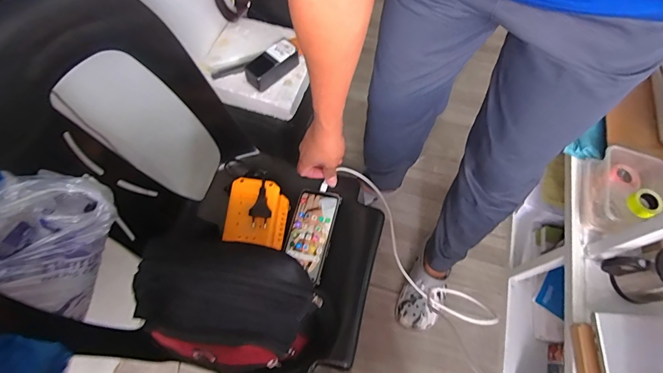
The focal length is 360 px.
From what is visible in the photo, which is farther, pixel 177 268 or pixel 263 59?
pixel 263 59

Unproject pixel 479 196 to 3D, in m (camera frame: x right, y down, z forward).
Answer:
(0.291, 0.019, 0.713)

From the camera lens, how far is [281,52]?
827 millimetres

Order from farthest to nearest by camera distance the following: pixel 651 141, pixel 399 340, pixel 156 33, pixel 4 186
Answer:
pixel 399 340, pixel 651 141, pixel 156 33, pixel 4 186

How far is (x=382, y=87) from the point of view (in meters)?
0.623

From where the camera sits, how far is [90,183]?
388 millimetres

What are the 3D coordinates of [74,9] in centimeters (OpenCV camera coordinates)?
(-30.7, -21.1, 43.2)

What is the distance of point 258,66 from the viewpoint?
32.06 inches

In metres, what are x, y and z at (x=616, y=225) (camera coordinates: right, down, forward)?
(0.572, 0.079, 0.725)

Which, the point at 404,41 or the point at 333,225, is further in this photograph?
the point at 333,225

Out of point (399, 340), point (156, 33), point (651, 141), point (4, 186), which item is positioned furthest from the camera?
point (399, 340)

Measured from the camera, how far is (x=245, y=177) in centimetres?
58.7

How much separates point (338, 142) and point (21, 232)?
41.7 cm

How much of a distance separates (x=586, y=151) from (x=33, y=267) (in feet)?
3.253

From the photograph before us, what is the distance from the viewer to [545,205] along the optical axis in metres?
1.021

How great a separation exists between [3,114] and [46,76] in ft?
0.236

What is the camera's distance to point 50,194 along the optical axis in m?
0.379

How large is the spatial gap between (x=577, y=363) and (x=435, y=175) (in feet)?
2.066

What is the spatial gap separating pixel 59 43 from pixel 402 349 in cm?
92.8

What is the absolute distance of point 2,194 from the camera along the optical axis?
0.359m

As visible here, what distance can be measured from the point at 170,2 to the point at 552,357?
1179 millimetres

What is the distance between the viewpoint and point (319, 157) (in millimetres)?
594

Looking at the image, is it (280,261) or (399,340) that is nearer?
(280,261)
